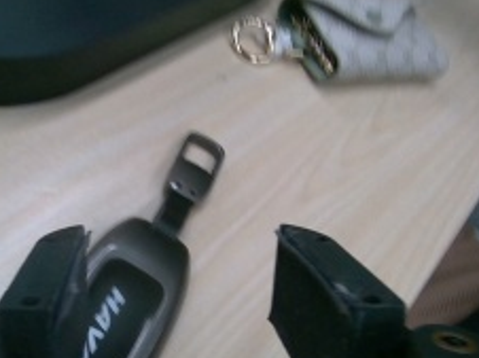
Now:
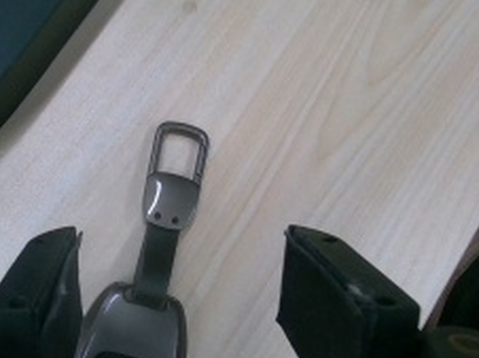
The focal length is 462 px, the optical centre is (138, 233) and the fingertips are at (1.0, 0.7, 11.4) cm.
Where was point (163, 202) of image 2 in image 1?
[185, 178]
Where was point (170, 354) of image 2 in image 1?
[173, 284]
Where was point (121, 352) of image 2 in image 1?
[132, 263]
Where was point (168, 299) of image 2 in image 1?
[178, 241]
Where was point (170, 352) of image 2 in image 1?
[173, 282]
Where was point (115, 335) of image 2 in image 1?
[129, 252]
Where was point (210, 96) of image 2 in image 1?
[228, 132]
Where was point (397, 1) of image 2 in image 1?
[363, 123]
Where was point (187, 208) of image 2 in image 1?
[203, 189]
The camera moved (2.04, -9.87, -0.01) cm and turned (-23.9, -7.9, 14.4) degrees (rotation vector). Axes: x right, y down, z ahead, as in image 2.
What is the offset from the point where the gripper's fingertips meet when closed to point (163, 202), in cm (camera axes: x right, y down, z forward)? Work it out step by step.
Match in image 1: (185, 178)
Lens distortion: small
Without the rotation = (185, 178) rotated by (23.9, 7.9, -14.4) degrees = (218, -65)
Parallax in y = -65 − 202 = -267 px
Pixels from centre = -65 − 233 = -298 px
Depth = (focal length × move down − pixels from centre × move ahead) / parallax = (462 × (-9.87) − (-298) × (-0.01)) / (-267) = (-4559.94 − 2.98) / (-267) = -4562.92 / (-267) = 17.1 cm
Right of the camera = (x − centre x) × depth / focal length = (163 − 138) × 17.1 / 462 = 0.9 cm
Down from the camera = (y − centre y) × depth / focal length = (202 − 233) × 17.1 / 462 = -1.1 cm
From the fingertips = (right, down, depth) − fingertips = (0.9, -1.1, 17.1) − (1.0, 0.7, 11.4) = (-0.1, -1.8, 5.7) cm
Between the fingers? no
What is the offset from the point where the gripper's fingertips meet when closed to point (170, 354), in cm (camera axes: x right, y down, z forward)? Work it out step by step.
Match in image 1: (173, 284)
Lens distortion: small
Without the rotation = (173, 284) rotated by (23.9, 7.9, -14.4) degrees = (229, 67)
Parallax in y = 67 − 354 = -287 px
Pixels from centre = 67 − 233 = -166 px
Depth = (focal length × move down − pixels from centre × move ahead) / parallax = (462 × (-9.87) − (-166) × (-0.01)) / (-287) = (-4559.94 − 1.66) / (-287) = -4561.6 / (-287) = 15.9 cm
Right of the camera = (x − centre x) × depth / focal length = (170 − 138) × 15.9 / 462 = 1.1 cm
Down from the camera = (y − centre y) × depth / focal length = (354 − 233) × 15.9 / 462 = 4.2 cm
From the fingertips = (right, down, depth) − fingertips = (1.1, 4.2, 15.9) − (1.0, 0.7, 11.4) = (0.1, 3.5, 4.5) cm
Between the fingers? no
